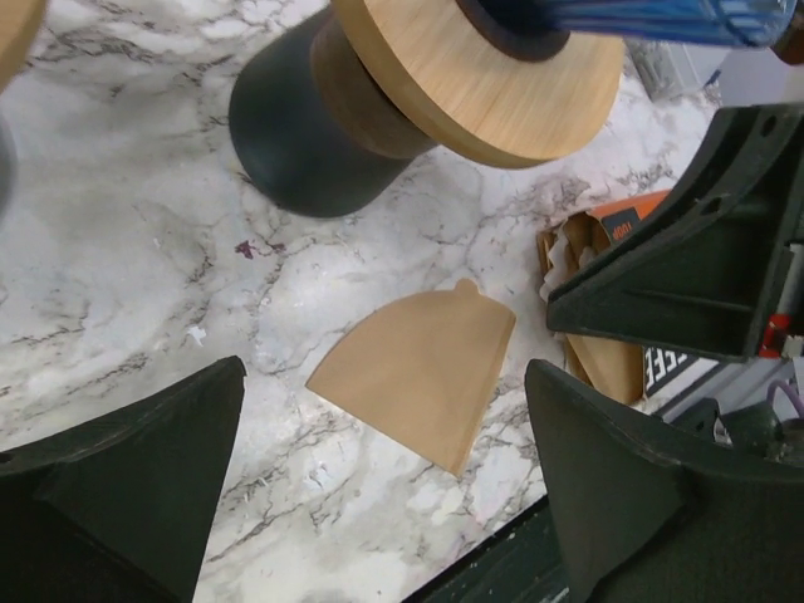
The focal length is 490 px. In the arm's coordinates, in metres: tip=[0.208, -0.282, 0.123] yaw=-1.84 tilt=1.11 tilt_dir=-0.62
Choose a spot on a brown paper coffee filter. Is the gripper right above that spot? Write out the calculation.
Brown paper coffee filter: at (415, 371)
Where the gripper would land: (260, 370)
Offset right in the image ≈ 0.093 m
Offset up in the image ≈ 0.000 m
Image right, in the arm's axes = (cos(yaw), sin(yaw)) = (cos(-1.84), sin(-1.84)) = (-0.266, -0.964)
Image up, in the arm's axes = (-sin(yaw), cos(yaw)) = (0.964, -0.266)
Move = offset right × image right + offset up × image up = 0.093 × (-0.266, -0.964) + 0.000 × (0.964, -0.266) = (-0.025, -0.090) m
Target = tip + move = (0.208, -0.282) + (-0.025, -0.090) = (0.183, -0.372) m
Length of the move = √((-0.025)² + (-0.090)²) = 0.093 m
Lined up (within 0.02 m)? 0.093 ≥ 0.02, so no
